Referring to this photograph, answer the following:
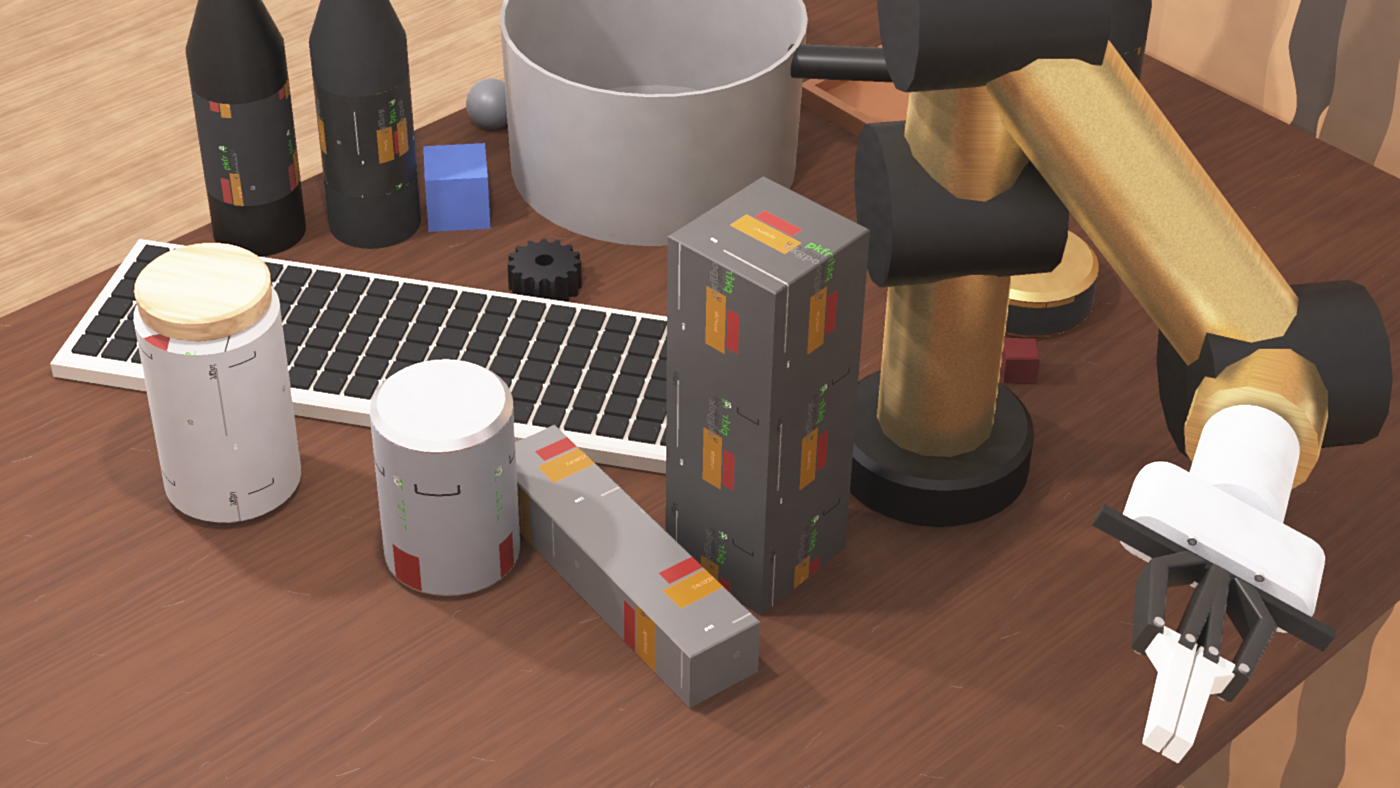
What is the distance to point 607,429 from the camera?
1286 mm

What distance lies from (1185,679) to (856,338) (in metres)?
0.272

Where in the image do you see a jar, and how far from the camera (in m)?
[217,382], 1.175 m

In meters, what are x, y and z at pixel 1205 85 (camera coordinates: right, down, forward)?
(0.365, -0.223, 1.617)

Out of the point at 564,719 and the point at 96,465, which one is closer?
the point at 564,719

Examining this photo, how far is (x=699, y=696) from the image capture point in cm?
114.2

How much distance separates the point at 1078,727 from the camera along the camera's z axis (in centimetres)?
113.7

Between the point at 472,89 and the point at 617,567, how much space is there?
0.493 metres

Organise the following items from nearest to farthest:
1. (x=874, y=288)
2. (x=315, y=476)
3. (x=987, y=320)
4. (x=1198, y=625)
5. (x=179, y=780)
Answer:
(x=1198, y=625)
(x=179, y=780)
(x=987, y=320)
(x=315, y=476)
(x=874, y=288)

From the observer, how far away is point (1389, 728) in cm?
182.1

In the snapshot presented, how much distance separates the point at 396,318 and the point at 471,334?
48 mm

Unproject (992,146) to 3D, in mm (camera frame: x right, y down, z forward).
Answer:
(144, -122, 1106)

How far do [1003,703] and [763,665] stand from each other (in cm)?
12.5

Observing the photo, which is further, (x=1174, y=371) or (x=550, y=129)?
(x=550, y=129)

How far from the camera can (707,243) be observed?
108.8cm

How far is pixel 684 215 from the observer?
1441 mm

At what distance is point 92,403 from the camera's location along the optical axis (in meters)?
1.323

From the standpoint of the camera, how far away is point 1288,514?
4.146 feet
